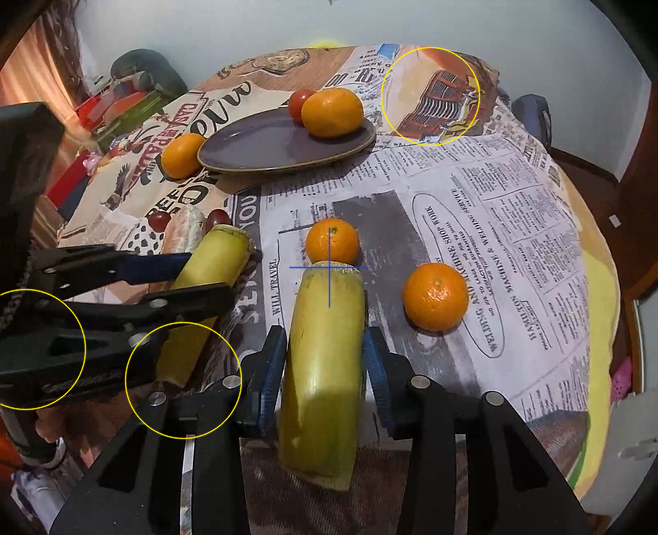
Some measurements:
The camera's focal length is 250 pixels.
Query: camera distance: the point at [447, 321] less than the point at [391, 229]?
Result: Yes
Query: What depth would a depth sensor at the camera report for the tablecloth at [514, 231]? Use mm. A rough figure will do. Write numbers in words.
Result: One hundred fifty-four millimetres
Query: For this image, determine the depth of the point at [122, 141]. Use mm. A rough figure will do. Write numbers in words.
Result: Three hundred nineteen millimetres
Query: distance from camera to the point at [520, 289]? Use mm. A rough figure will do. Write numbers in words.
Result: One hundred thirty millimetres
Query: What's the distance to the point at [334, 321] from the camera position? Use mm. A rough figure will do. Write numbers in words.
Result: One hundred sixteen millimetres
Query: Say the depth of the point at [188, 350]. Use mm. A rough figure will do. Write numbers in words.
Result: One hundred twenty-five millimetres
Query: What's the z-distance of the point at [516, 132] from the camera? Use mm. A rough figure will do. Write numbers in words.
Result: Two hundred twenty-three millimetres
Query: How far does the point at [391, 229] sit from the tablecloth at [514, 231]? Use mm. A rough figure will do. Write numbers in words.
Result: One hundred two millimetres
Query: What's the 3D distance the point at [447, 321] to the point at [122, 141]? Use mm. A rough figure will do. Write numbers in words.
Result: Five hundred fifty-four millimetres
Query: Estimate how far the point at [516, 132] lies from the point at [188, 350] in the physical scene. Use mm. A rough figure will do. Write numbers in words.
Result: Four hundred seventeen millimetres
